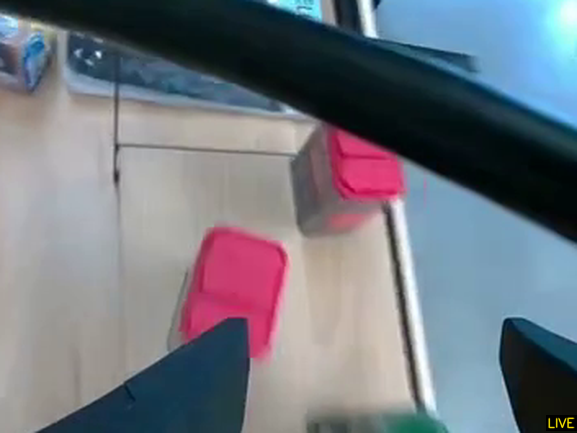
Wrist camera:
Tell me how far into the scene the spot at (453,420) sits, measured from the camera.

It's 132.8 cm away.

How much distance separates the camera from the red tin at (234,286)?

Roughly 27.1 cm.

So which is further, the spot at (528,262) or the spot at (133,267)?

Farther: the spot at (528,262)

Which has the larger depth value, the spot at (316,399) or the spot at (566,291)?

The more distant is the spot at (566,291).

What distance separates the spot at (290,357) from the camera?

The camera is 35.3 cm from the spot at (290,357).

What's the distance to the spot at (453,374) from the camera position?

137.6 cm or so.

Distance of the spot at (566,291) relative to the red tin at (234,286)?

Somewhere around 160.1 cm.

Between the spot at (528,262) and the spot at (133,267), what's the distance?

About 150.0 cm.

